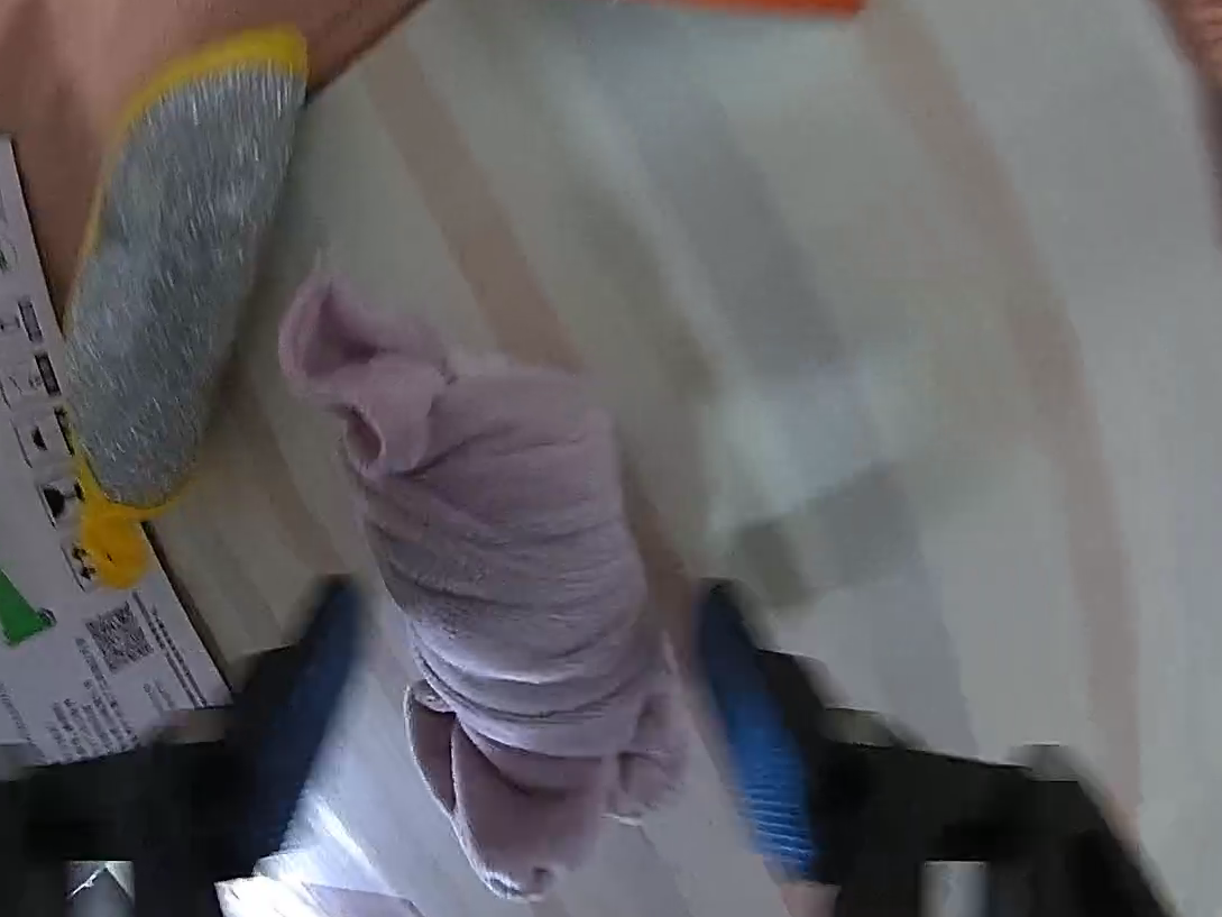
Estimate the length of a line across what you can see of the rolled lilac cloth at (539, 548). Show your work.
Physical size ≈ 4.0 cm
Edges: (393, 599), (628, 519)
Size in the image = √((628 - 393)² + (599 - 519)²) = 248 px
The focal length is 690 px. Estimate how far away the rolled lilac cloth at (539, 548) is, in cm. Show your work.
Distance = focal length · physical size / size in the image = 690 · 4.0 / 248 = 11.1 cm
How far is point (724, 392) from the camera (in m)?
0.115
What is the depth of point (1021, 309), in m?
0.090
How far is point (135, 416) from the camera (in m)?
0.145
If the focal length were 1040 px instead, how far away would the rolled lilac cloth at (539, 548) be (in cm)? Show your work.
Distance = focal length · physical size / size in the image = 1040 · 4.0 / 248 = 16.8 cm
